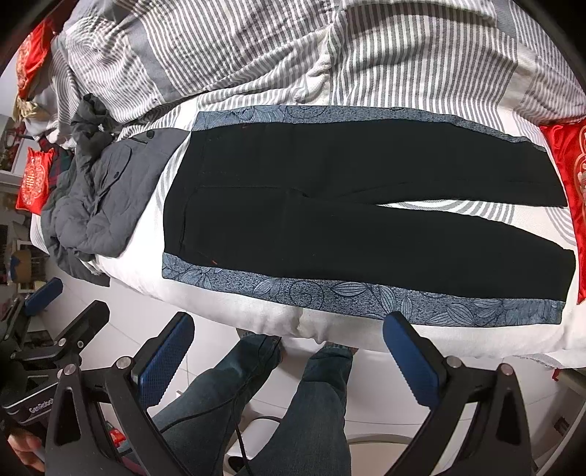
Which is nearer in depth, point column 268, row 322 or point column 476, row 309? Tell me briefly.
Should be point column 476, row 309.
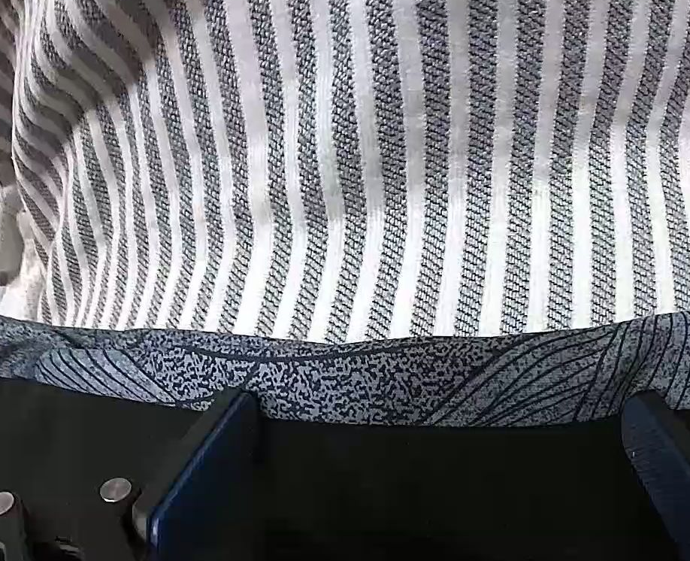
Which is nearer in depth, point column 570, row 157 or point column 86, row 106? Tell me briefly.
Should be point column 570, row 157.
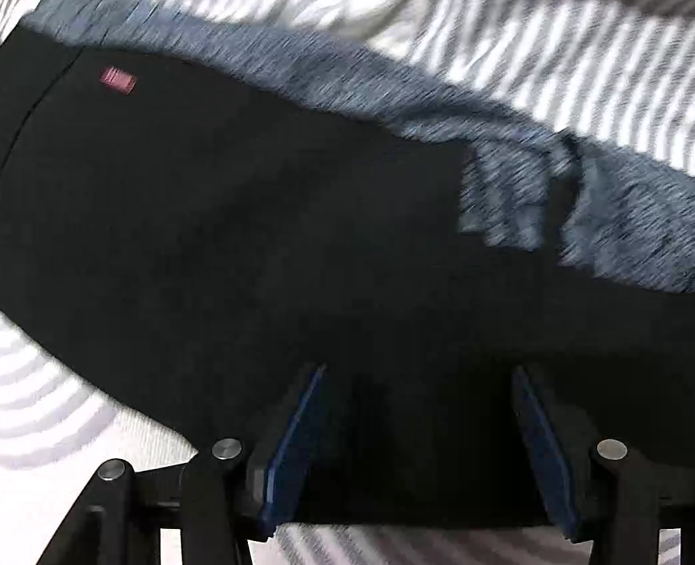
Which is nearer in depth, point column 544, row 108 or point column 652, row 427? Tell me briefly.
Should be point column 652, row 427.
